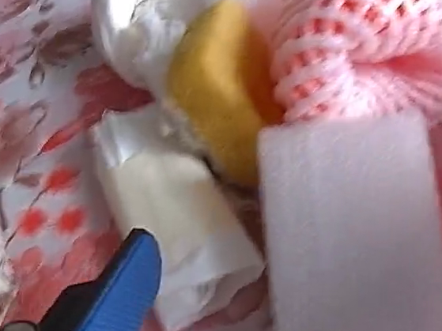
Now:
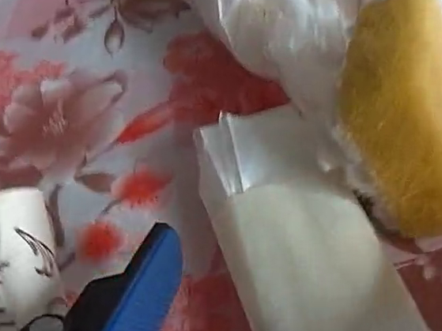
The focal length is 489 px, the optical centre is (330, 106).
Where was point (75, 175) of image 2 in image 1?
[13, 179]
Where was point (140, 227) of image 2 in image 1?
[60, 205]
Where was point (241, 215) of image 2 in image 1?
[119, 180]
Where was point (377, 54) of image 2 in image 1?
[187, 46]
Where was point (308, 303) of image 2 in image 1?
[162, 229]
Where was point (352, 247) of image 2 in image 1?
[192, 189]
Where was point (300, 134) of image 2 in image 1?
[158, 119]
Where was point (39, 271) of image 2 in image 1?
out of view
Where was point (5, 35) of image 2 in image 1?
out of view
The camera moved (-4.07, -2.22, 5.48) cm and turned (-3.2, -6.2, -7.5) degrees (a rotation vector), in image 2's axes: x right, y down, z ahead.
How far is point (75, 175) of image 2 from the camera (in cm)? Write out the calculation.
Same point in image 1: (13, 179)
Lens distortion: too large to triangulate
Depth by eye ≈ 17.3 cm
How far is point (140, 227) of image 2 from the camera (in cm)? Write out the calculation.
Same point in image 1: (60, 205)
Lens distortion: too large to triangulate
Depth by eye ≈ 15.7 cm
